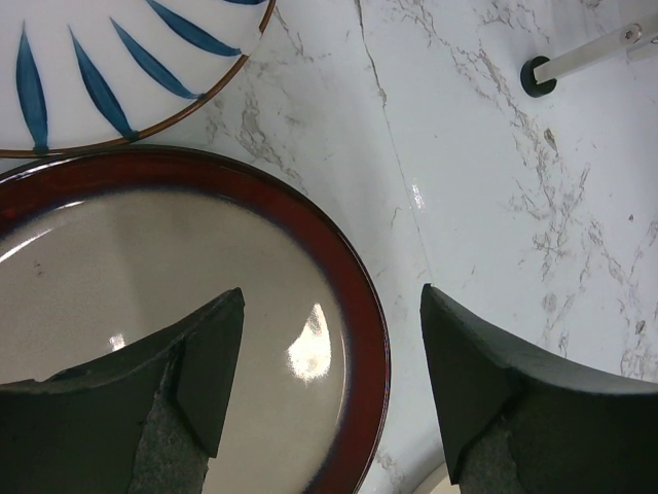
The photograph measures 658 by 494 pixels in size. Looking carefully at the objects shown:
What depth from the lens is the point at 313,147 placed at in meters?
0.201

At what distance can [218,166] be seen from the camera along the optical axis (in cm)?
16.3

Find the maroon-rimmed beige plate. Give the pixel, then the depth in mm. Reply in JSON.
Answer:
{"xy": [154, 278], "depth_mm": 170}

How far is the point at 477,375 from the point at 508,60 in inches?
8.70

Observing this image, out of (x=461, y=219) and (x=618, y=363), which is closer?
(x=461, y=219)

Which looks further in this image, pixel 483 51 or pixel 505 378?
pixel 483 51

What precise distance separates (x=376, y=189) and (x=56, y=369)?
16.5 centimetres

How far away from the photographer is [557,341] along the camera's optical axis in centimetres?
26.8

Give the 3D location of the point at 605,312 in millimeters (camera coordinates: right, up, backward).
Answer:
(192, -45, -283)

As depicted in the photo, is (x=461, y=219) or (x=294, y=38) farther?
(x=461, y=219)

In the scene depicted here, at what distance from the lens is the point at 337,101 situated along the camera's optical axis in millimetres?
204

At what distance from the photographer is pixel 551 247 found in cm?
26.2

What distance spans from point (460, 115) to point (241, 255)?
0.148 m

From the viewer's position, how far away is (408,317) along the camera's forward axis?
0.738 feet

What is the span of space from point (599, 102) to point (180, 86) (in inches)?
10.61

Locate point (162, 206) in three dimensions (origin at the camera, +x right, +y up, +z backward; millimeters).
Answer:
(-72, 18, -168)

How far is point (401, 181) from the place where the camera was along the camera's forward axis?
0.720ft

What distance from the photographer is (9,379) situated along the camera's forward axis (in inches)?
5.99
